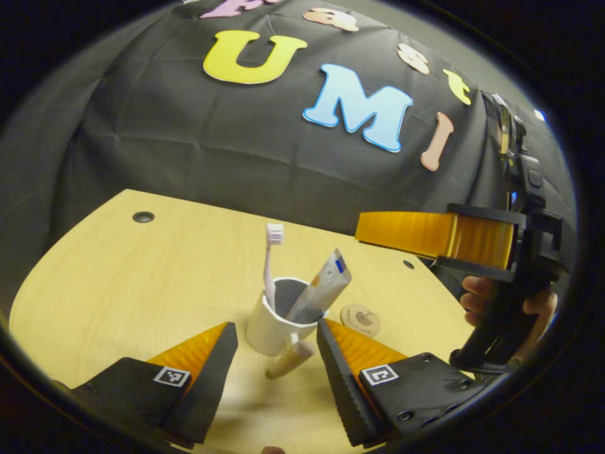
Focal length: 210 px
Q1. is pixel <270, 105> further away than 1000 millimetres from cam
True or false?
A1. False

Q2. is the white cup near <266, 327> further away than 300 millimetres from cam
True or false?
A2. False

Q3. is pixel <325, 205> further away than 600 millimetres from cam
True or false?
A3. True

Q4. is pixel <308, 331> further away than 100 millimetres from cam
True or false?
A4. True

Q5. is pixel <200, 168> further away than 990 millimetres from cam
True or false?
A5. False

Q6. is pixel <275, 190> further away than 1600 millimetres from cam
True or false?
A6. False

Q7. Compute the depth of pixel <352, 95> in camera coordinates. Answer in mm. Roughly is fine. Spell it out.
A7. Five hundred four millimetres

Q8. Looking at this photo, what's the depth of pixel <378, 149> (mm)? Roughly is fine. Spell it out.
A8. Six hundred sixteen millimetres

